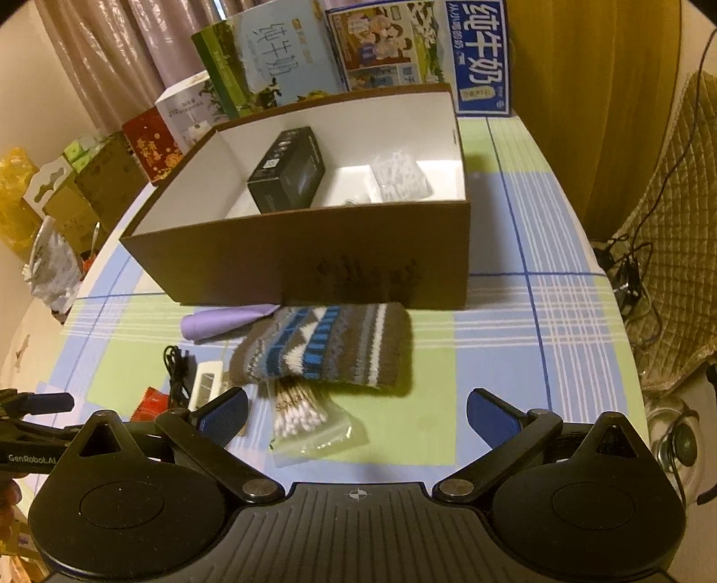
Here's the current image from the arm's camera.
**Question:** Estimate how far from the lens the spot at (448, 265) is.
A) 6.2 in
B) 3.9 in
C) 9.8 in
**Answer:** C

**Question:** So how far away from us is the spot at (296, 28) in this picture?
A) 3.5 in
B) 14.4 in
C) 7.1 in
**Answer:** B

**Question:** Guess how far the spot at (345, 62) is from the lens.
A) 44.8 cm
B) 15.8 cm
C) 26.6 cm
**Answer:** A

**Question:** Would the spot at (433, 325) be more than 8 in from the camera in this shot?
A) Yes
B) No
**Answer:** A

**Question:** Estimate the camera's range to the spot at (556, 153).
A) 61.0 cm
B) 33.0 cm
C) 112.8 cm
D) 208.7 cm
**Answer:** A

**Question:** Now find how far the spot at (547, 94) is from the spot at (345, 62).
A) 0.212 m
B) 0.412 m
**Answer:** B

